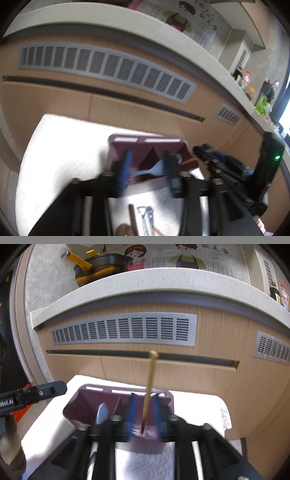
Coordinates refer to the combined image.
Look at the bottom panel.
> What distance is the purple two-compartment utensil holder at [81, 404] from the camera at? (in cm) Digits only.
19.9
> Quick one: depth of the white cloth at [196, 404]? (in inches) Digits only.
10.9
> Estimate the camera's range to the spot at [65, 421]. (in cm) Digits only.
23.0
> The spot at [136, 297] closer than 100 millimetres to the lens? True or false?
false
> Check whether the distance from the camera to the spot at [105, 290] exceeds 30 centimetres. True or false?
false
